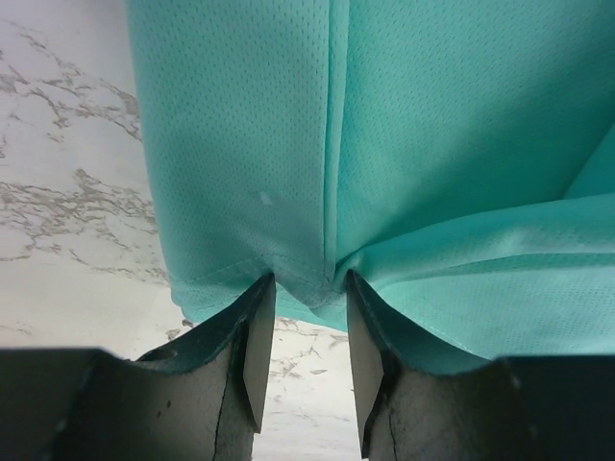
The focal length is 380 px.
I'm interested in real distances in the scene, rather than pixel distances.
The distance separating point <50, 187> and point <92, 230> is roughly 22 millimeters.
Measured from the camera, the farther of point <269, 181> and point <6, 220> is point <6, 220>.
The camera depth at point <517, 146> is 110 millimeters.
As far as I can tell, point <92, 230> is 140 millimeters from the camera.
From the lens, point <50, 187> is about 124 millimeters away.
